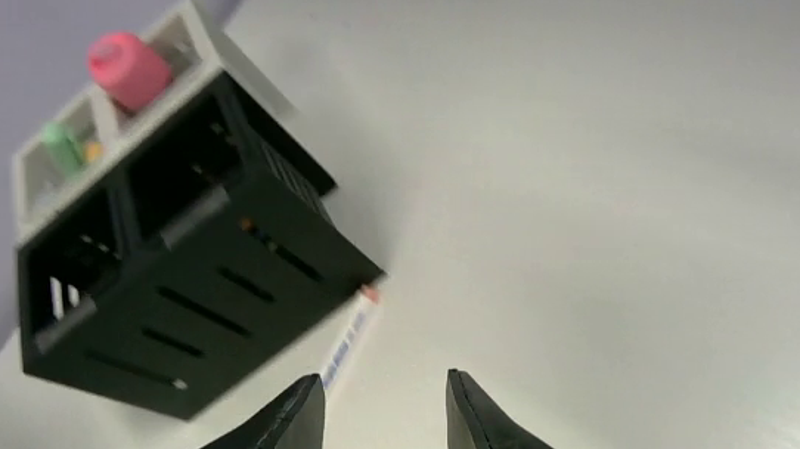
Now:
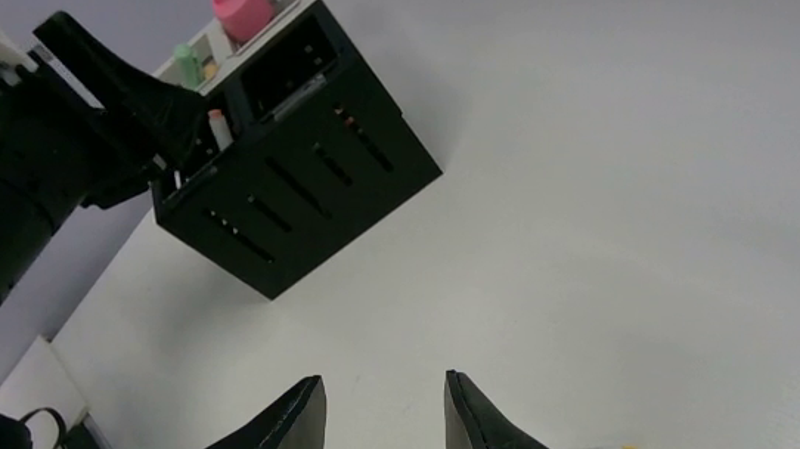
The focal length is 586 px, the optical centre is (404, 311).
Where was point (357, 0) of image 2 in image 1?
[282, 31]
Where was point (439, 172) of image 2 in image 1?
[379, 271]
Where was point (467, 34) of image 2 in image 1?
[409, 89]
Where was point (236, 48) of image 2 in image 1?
[125, 121]
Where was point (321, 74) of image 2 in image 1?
[222, 188]
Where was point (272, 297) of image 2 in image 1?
[187, 418]
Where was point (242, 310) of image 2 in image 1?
[154, 429]
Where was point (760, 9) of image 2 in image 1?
[757, 94]
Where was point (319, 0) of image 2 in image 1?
[223, 71]
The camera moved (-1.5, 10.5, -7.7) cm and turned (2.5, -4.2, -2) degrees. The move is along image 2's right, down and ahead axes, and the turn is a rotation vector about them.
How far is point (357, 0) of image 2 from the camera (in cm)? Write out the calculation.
In image 1: (282, 31)
Lens distortion: small
Corrected for the turn = (282, 31) rotated by (-2.5, 4.2, 2) degrees = (337, 62)
Disparity in y = 62 − 0 = 62 px
Pixels from centre = 62 − 311 = -249 px
Depth = (focal length × move down − pixels from centre × move ahead) ÷ disparity = (586 × 10.5 − (-249) × (-7.7)) ÷ 62 = (6153 − 1917.3) ÷ 62 = 4235.7 ÷ 62 = 68.3 cm
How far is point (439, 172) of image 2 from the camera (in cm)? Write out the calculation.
In image 1: (379, 271)
Lens distortion: small
Corrected for the turn = (379, 271) rotated by (-2.5, 4.2, 2) degrees = (423, 297)
Disparity in y = 297 − 172 = 125 px
Pixels from centre = 297 − 311 = -14 px
Depth = (focal length × move down − pixels from centre × move ahead) ÷ disparity = (586 × 10.5 − (-14) × (-7.7)) ÷ 125 = (6153 − 107.8) ÷ 125 = 6045.2 ÷ 125 = 48.4 cm
